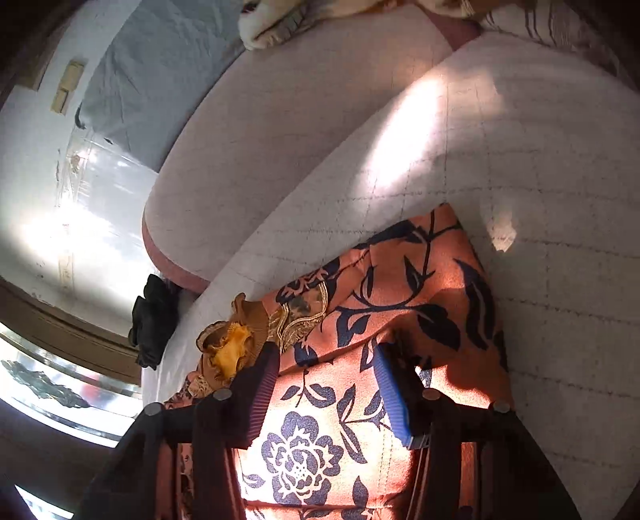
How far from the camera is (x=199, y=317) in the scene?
1.344 ft

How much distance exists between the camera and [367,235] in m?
0.18

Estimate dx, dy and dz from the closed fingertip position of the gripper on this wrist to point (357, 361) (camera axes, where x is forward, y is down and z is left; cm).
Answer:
(0.5, 0.9, -1.8)

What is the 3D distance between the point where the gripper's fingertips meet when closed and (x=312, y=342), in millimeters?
33

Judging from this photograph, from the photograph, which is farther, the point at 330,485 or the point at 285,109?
the point at 285,109

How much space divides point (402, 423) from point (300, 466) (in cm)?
11.2

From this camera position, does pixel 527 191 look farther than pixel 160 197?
No

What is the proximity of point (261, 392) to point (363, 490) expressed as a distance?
0.09 metres

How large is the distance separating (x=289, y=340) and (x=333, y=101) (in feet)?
1.01

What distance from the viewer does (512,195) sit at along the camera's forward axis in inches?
4.14

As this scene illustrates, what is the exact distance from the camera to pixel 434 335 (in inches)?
3.98

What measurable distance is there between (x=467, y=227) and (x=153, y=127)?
22.82 inches

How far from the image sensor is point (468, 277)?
10.0 centimetres

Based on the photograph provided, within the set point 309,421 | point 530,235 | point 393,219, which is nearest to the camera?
point 530,235

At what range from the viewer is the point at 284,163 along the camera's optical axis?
333 millimetres

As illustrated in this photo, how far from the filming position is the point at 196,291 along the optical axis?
19.56 inches

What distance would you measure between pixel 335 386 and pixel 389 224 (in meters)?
0.12

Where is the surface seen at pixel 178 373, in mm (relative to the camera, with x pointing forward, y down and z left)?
(388, 177, 278)

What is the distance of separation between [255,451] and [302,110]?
39.7 cm

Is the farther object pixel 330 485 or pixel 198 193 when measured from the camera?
pixel 198 193

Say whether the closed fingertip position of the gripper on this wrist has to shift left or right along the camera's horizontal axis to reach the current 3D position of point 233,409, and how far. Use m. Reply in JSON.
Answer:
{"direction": "left", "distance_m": 0.032}

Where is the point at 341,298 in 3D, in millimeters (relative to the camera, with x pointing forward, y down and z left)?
(156, 11, -11)

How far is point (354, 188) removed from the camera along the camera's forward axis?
0.716ft

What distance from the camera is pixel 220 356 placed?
25.5 centimetres

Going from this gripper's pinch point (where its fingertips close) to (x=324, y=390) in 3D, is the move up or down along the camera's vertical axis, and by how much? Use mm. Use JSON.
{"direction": "down", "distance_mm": 33}

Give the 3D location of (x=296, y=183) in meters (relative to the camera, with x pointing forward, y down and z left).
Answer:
(0.356, -0.149, 0.042)

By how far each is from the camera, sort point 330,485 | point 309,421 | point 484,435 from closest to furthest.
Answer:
point 484,435
point 330,485
point 309,421
